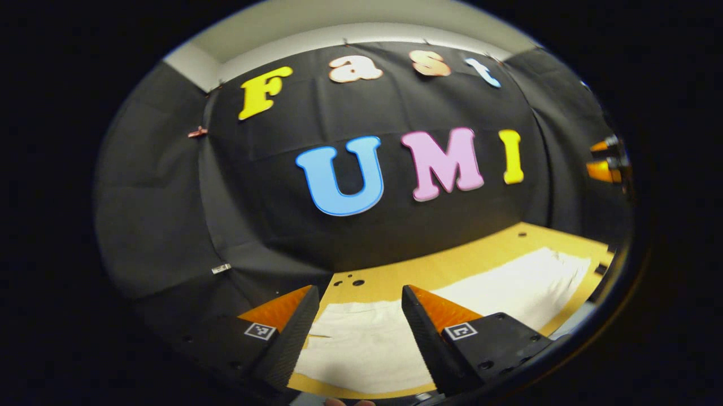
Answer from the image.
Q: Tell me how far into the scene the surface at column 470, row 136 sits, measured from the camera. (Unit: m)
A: 0.616 m
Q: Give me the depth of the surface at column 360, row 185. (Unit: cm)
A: 66.9 cm
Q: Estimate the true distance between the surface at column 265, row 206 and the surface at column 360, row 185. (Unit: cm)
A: 41.2 cm
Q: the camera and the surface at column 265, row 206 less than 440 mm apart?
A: No
